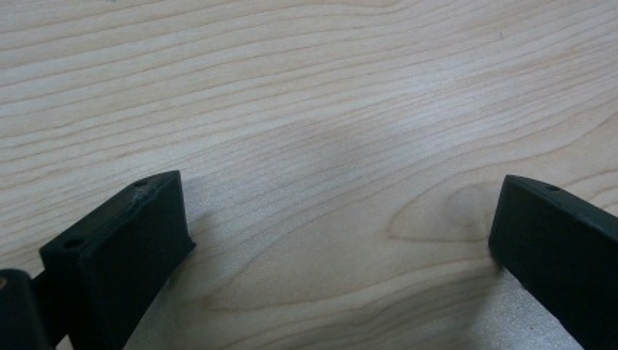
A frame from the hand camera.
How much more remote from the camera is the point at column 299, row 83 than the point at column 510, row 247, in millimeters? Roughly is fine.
43mm

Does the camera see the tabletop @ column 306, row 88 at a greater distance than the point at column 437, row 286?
Yes

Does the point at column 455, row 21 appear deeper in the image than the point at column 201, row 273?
Yes

